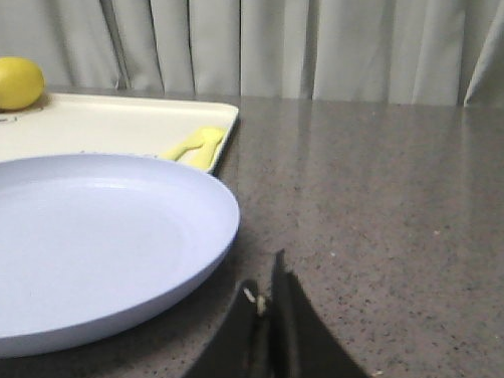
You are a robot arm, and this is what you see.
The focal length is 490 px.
Does the plate @ column 67, row 249 lie closer than 40 cm to the tips of the claw?

yes

